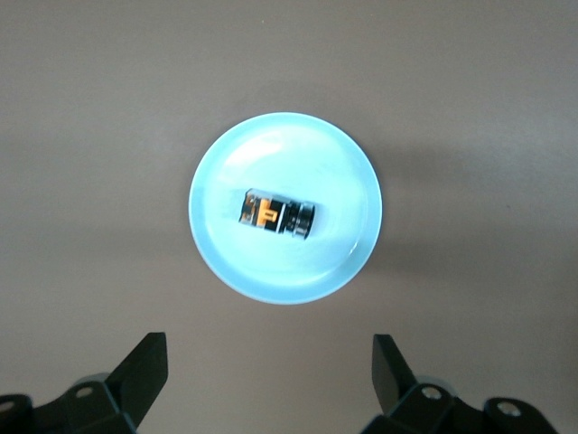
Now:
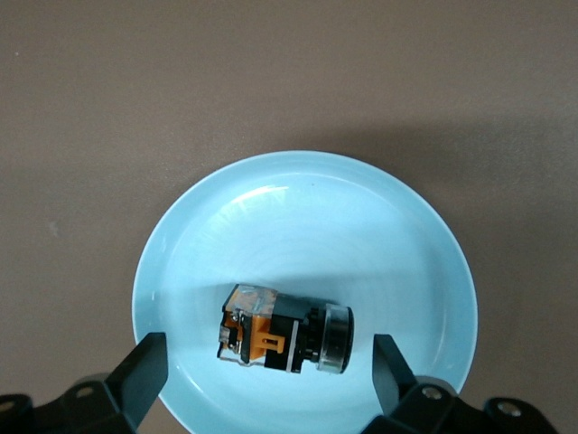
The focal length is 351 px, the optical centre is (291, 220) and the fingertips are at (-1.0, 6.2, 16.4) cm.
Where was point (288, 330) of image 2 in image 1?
[279, 208]
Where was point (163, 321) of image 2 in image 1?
[205, 205]
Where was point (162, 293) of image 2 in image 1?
[206, 189]
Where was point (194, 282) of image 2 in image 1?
[226, 185]
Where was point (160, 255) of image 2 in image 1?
[208, 167]
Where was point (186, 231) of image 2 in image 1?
[224, 154]
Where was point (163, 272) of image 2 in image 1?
[208, 177]
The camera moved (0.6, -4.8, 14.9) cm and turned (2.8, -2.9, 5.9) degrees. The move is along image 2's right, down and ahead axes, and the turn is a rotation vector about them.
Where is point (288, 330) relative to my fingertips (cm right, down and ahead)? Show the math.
Match in image 1: (279, 208)
Lens distortion: small
Corrected for the turn = (279, 208) rotated by (-2.8, 2.9, -5.9) degrees = (296, 226)
Parallax in y = 226 - 330 = -104 px
Pixels from centre = 226 - 220 = 6 px
Depth = (focal length · move down - pixels from centre · move ahead) / parallax = (351 · (-4.8) - 6 · 14.9) / (-104) = (-1684.8 - 89.4) / (-104) = -1774.2 / (-104) = 17.1 cm
Right of the camera = (x - centre x) · depth / focal length = (288 - 291) · 17.1 / 351 = -0.1 cm
Down from the camera = (y - centre y) · depth / focal length = (330 - 220) · 17.1 / 351 = 5.4 cm
From the fingertips = (right, down, depth) - fingertips = (-0.1, 5.4, 17.1) - (-1.0, 6.2, 16.4) = (0.9, -0.8, 0.7) cm
If I closed now, would that point be between the fingertips? maybe
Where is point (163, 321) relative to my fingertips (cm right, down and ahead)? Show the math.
Match in image 1: (205, 205)
Lens distortion: small
Corrected for the turn = (205, 205) rotated by (-2.8, 2.9, -5.9) degrees = (223, 230)
Parallax in y = 230 - 321 = -91 px
Pixels from centre = 230 - 220 = 10 px
Depth = (focal length · move down - pixels from centre · move ahead) / parallax = (351 · (-4.8) - 10 · 14.9) / (-91) = (-1684.8 - 149) / (-91) = -1833.8 / (-91) = 20.2 cm
Right of the camera = (x - centre x) · depth / focal length = (163 - 291) · 20.2 / 351 = -7.4 cm
Down from the camera = (y - centre y) · depth / focal length = (321 - 220) · 20.2 / 351 = 5.8 cm
From the fingertips = (right, down, depth) - fingertips = (-7.4, 5.8, 20.2) - (-1.0, 6.2, 16.4) = (-6.4, -0.4, 3.8) cm
If I closed now, would that point be between the fingertips? no
